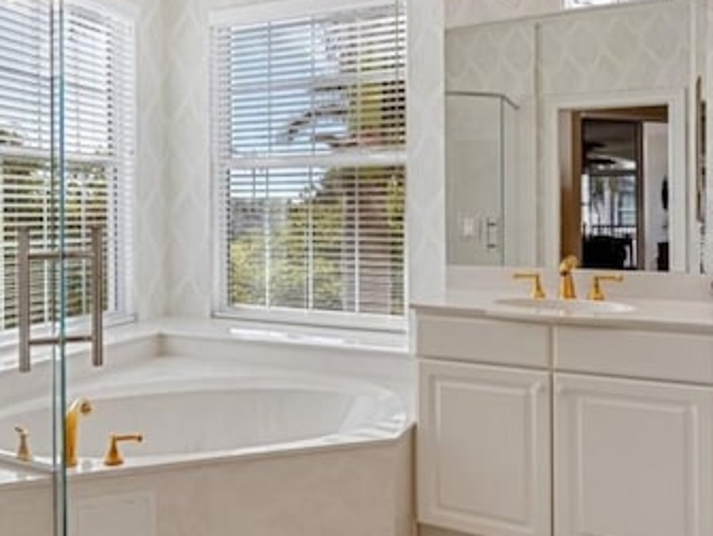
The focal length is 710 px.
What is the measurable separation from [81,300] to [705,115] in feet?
7.25

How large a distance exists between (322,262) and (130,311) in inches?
40.2

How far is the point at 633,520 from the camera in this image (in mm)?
2353

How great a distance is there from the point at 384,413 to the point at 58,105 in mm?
1719

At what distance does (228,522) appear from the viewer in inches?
85.3

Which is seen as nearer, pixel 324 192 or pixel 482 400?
pixel 482 400

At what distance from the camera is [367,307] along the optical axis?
352 centimetres

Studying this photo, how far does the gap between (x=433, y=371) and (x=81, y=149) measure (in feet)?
6.41

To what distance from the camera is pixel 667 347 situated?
230 cm

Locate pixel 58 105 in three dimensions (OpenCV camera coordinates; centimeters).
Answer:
(-64, -35, 144)

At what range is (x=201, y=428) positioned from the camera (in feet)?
9.65

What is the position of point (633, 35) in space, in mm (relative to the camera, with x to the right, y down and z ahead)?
(982, -848, 2669)

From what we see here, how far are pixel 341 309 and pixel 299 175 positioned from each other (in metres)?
0.71

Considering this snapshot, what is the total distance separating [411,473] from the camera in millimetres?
2596

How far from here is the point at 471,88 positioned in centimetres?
289

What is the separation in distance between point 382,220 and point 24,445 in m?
2.06

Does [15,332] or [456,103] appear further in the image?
[456,103]

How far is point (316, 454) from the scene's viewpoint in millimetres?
2286

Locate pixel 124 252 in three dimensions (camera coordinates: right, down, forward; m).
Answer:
(-1.20, -0.08, 3.55)

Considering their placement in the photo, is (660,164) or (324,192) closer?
(660,164)

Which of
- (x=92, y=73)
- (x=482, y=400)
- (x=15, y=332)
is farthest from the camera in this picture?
(x=92, y=73)

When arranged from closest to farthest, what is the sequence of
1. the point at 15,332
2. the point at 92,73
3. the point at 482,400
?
the point at 15,332, the point at 482,400, the point at 92,73

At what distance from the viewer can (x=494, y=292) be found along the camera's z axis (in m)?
2.89
